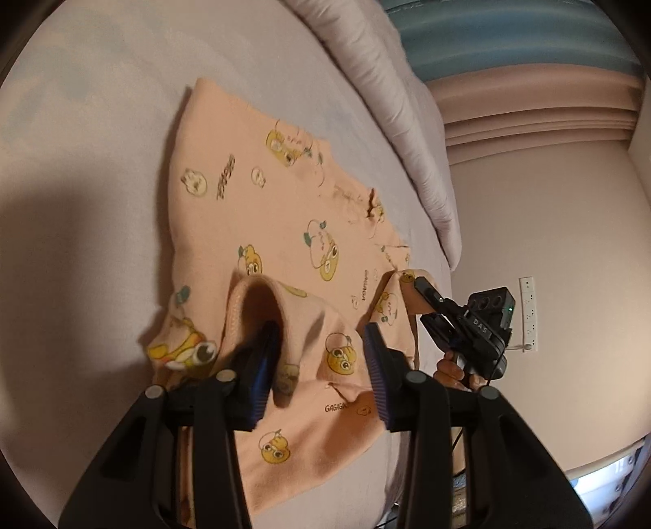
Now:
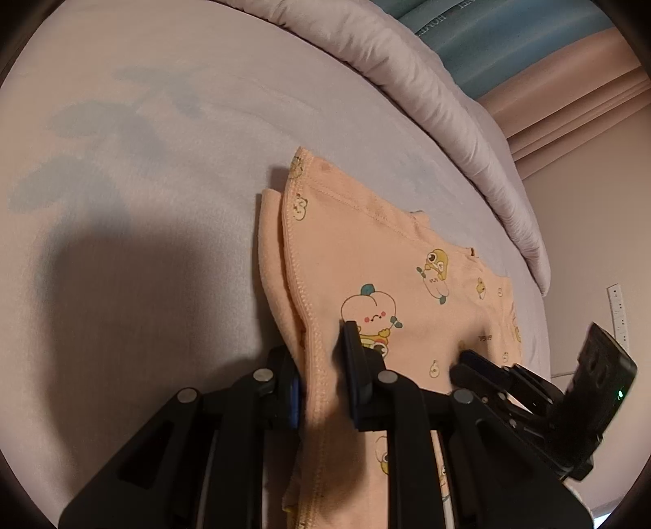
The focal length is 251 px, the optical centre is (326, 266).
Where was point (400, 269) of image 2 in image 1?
[293, 177]
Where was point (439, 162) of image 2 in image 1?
[359, 115]
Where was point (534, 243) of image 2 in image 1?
[447, 214]
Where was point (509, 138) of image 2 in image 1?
[447, 123]
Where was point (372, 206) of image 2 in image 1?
[278, 123]
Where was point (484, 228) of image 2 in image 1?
[393, 182]
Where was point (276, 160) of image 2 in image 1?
[207, 72]
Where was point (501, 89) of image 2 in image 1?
[453, 78]
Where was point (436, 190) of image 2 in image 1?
[347, 134]
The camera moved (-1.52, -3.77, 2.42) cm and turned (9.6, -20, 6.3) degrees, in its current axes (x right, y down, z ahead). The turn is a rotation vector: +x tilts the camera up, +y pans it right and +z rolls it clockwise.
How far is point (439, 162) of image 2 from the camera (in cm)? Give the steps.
In image 1: (359, 115)
Lens distortion: too large to triangulate
Depth ≈ 29.9 cm
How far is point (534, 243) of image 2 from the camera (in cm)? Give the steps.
In image 1: (447, 214)
Lens distortion: too large to triangulate
Depth ≈ 50.0 cm
